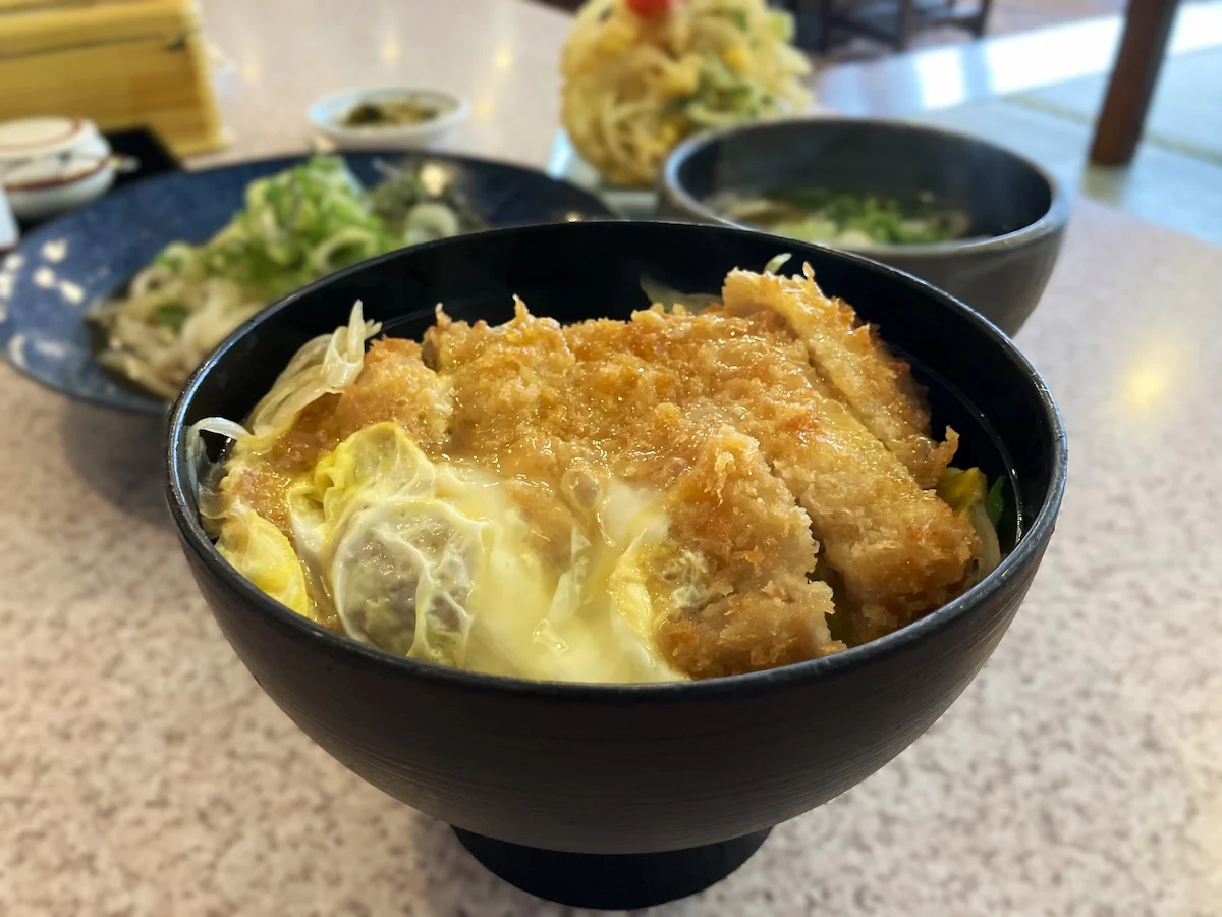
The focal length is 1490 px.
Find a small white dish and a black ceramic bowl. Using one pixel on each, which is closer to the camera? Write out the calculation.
Small white dish: pixel (387, 133), depth ≈ 71.1 cm
Black ceramic bowl: pixel (896, 172), depth ≈ 49.0 cm
Compare the depths: 49.0 < 71.1
Answer: black ceramic bowl
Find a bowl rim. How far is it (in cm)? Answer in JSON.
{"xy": [617, 691], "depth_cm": 23.9}
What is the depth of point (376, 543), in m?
0.29
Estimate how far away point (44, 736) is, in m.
0.37
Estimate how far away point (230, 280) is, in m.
0.59
